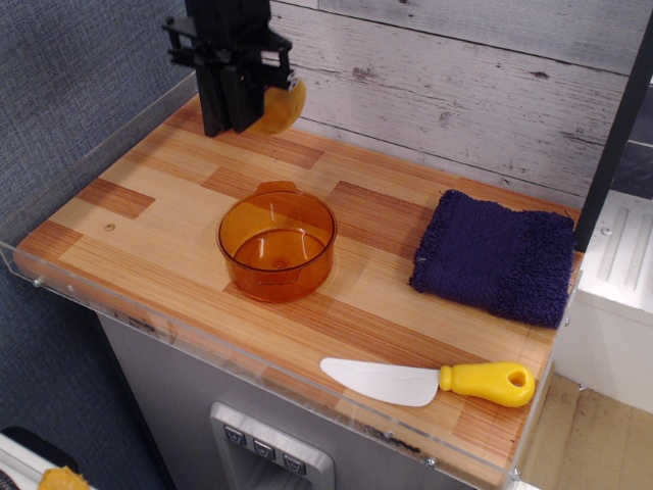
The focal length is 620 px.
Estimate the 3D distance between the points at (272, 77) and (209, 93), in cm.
5.3
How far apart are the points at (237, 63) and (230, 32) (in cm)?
2.0
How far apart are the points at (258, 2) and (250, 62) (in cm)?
3.9
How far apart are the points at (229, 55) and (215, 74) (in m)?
0.016
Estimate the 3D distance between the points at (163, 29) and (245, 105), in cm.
7.6
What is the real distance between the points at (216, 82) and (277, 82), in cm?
4.9
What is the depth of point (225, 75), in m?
0.399
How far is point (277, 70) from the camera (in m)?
0.390
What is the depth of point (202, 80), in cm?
41.4
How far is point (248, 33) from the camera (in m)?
0.393
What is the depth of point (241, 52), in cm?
39.8
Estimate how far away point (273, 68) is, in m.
0.392
